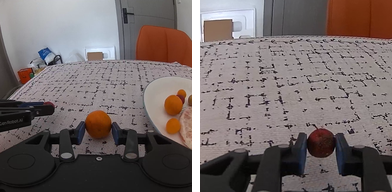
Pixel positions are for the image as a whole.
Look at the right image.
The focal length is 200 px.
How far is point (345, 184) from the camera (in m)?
0.168
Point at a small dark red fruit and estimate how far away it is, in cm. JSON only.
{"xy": [321, 142], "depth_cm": 13.6}
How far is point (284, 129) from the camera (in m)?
0.211
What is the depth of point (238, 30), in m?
1.469
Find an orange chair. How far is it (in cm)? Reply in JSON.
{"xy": [371, 9], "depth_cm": 78.5}
